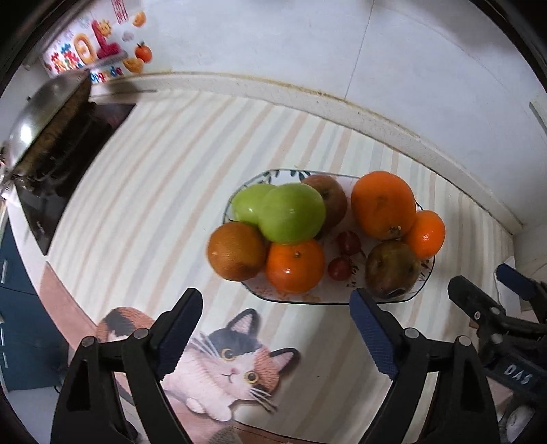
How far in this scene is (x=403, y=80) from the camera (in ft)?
0.65

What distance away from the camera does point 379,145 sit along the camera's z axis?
311 mm

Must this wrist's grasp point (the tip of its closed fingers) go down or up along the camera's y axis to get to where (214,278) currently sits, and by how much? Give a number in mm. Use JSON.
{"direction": "down", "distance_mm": 22}

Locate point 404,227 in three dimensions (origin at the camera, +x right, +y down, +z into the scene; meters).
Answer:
(0.135, -0.005, 0.189)

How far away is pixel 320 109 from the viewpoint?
31.0 cm

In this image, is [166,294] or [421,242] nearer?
[421,242]

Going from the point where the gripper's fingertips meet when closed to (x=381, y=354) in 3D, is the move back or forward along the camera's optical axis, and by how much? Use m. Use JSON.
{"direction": "back", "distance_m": 0.062}

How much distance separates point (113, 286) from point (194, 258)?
140mm

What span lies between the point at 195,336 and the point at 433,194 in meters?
0.42

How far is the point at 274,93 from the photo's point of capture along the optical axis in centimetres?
31.3

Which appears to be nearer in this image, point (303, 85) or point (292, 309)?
point (292, 309)

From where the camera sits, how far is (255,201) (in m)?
0.20

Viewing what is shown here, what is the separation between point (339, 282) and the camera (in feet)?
0.75

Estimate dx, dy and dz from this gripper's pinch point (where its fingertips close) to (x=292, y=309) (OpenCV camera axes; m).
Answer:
(0.020, 0.054, 0.099)

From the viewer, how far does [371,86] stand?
9.33 inches

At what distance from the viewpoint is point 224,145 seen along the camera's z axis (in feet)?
0.99

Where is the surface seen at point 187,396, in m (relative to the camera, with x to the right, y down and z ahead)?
(-0.110, 0.207, 0.187)

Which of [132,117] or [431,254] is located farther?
[132,117]

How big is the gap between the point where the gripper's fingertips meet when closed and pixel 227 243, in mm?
61

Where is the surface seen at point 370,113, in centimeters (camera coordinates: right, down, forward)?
(15.7, -19.5, 28.0)

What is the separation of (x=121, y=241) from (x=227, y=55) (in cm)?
35.5

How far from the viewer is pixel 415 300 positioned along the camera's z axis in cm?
23.1

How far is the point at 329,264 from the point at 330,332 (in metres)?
0.08

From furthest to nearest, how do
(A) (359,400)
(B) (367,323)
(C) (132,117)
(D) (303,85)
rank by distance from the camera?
(C) (132,117) > (D) (303,85) > (A) (359,400) > (B) (367,323)

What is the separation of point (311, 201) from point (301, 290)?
0.09 metres

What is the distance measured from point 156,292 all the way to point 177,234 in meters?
0.08

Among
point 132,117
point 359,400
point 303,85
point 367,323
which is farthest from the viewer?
point 132,117
